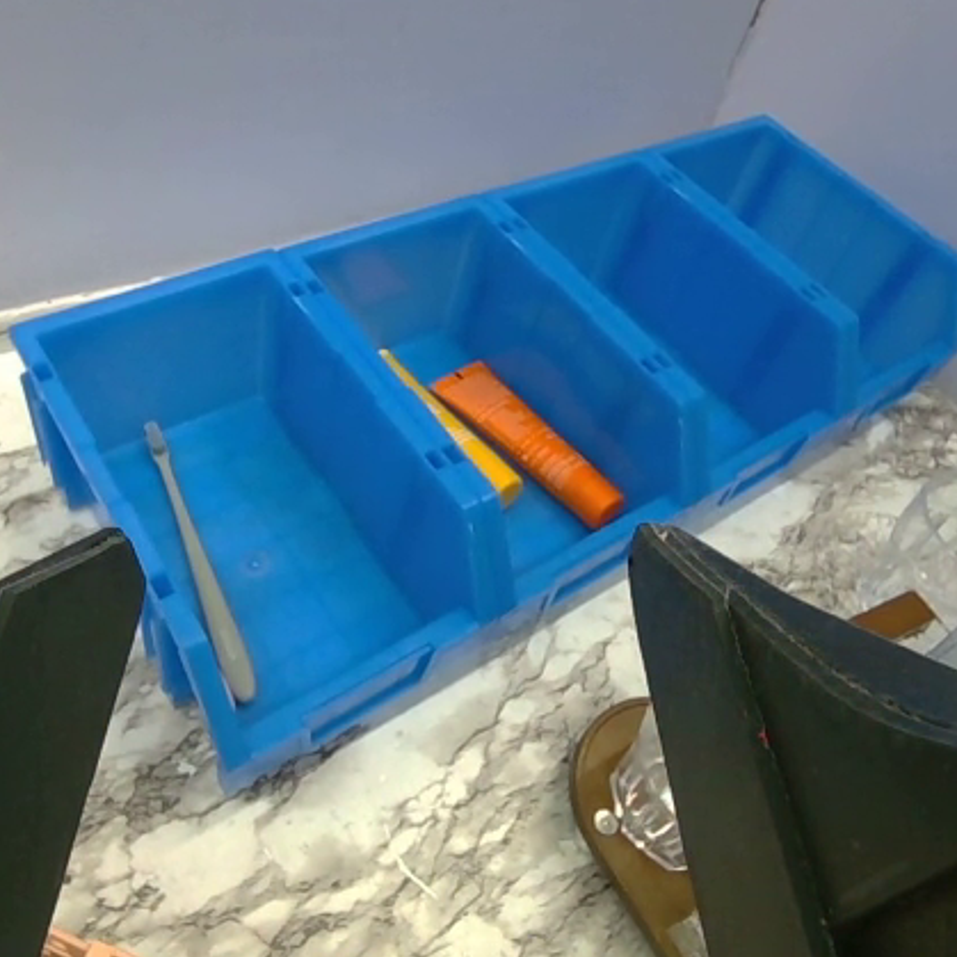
(1) fingertips to the grey toothbrush under 54 cm?
Solution: yes
